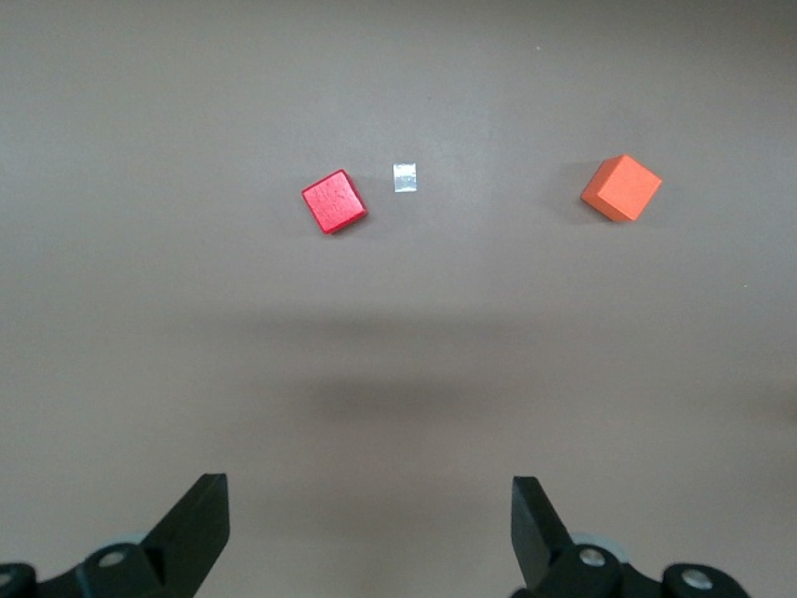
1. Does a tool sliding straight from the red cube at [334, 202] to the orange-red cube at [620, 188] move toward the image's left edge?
No.
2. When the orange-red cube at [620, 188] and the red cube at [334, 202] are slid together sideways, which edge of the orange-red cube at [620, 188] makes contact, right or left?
Left.
